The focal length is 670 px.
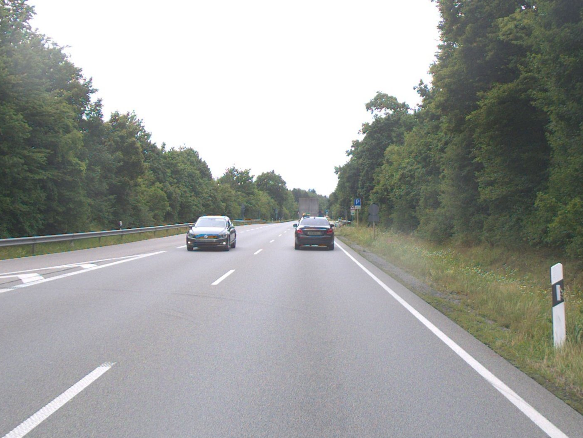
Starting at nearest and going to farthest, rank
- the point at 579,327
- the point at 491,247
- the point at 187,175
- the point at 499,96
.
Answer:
1. the point at 579,327
2. the point at 499,96
3. the point at 491,247
4. the point at 187,175

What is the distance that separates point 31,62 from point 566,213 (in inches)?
1078

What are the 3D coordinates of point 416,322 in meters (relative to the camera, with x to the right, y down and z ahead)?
(1.84, 1.44, 9.81)

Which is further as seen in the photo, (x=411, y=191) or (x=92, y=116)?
(x=411, y=191)

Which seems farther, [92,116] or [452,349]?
[92,116]

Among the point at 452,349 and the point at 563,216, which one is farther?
the point at 563,216

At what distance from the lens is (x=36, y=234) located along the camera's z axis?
3555 cm

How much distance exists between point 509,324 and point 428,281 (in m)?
6.82

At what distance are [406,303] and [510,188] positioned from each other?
41.2 ft

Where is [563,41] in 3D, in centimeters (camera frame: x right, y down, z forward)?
(564, -351, 1377)

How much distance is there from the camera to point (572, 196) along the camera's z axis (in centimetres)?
1508

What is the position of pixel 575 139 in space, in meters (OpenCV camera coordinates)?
(6.19, -1.64, 14.43)

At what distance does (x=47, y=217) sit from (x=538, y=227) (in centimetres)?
2691

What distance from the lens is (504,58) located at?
2392 cm

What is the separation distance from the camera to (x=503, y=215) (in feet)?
81.3

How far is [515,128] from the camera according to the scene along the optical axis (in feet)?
76.4

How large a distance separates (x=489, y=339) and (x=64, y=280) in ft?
35.6

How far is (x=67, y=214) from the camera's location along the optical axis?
38.9 m

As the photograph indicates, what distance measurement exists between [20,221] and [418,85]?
85.2ft

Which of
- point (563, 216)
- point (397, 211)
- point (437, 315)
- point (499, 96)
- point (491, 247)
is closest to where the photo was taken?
point (437, 315)

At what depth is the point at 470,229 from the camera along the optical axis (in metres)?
32.7

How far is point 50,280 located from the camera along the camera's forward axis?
616 inches

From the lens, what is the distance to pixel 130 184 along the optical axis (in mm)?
52074
